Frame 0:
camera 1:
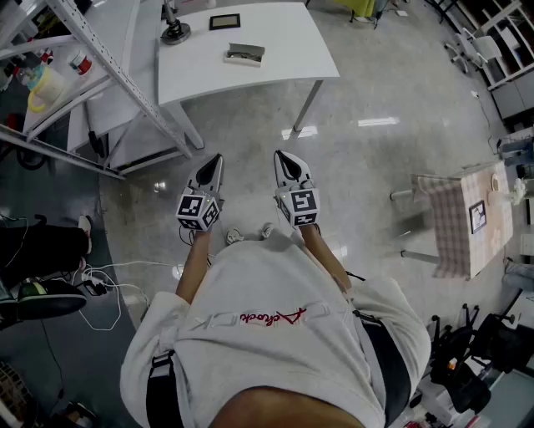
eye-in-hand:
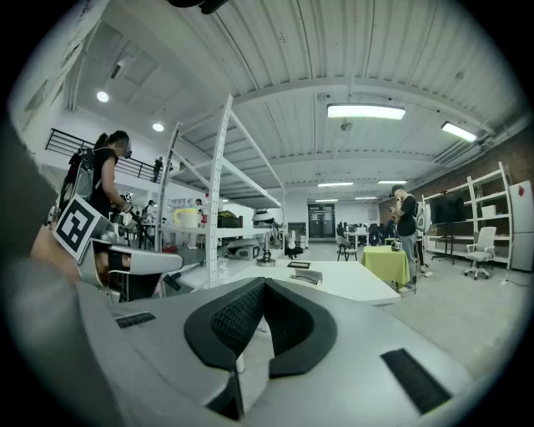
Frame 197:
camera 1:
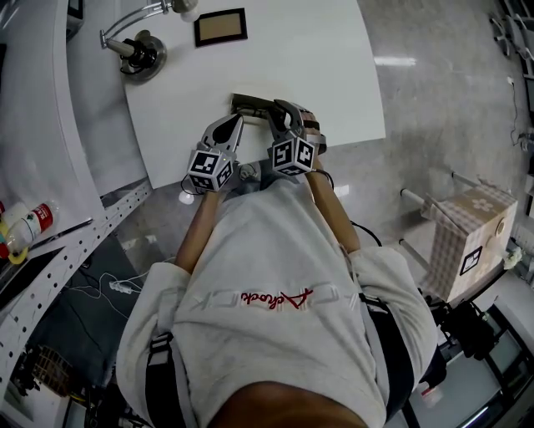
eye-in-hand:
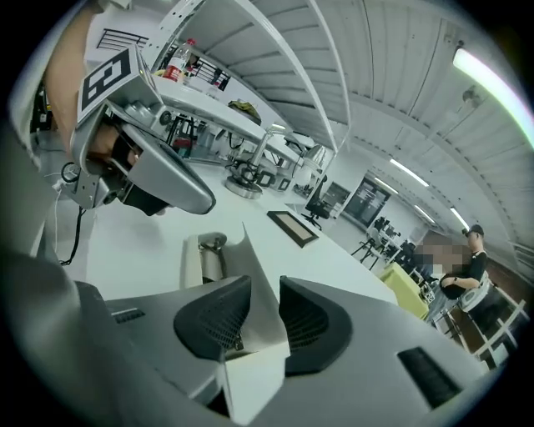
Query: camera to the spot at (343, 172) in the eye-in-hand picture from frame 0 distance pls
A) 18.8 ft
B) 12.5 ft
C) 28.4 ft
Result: B
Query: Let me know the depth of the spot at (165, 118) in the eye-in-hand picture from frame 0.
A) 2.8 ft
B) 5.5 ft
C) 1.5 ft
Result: B
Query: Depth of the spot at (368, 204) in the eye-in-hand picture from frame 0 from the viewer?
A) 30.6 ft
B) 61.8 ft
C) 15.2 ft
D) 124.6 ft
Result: C
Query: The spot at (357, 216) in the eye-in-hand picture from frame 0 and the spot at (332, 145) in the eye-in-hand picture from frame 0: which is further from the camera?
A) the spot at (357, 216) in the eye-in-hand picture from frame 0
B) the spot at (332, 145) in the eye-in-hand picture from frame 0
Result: A
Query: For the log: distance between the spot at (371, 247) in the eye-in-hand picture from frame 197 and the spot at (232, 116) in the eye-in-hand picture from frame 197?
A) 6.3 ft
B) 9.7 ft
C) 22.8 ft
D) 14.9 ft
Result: B
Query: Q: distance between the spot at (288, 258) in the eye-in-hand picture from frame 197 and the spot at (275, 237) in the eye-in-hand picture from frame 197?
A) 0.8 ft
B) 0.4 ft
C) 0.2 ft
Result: C
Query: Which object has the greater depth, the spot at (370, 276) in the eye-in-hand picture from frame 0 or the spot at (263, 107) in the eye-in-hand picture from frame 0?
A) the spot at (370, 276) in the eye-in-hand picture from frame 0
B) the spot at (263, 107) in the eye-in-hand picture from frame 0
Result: B
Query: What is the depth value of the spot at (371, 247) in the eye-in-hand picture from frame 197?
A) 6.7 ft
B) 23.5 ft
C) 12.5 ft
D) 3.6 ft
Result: A
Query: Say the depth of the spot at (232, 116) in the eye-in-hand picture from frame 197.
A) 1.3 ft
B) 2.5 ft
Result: A
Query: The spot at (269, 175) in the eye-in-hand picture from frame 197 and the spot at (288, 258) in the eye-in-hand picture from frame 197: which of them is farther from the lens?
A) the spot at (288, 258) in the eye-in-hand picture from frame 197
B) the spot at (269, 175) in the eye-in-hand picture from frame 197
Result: B
